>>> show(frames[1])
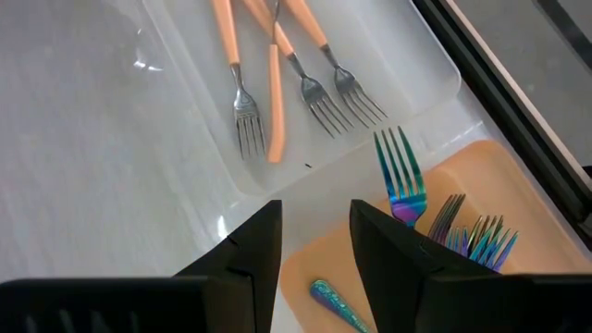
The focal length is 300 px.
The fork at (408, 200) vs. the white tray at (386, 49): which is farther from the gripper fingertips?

white tray

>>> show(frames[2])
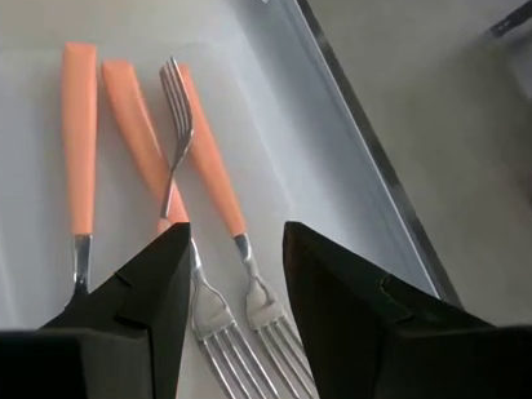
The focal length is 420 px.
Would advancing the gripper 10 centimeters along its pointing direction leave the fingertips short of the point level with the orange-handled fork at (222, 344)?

No

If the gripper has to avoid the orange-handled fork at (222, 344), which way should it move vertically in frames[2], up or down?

up

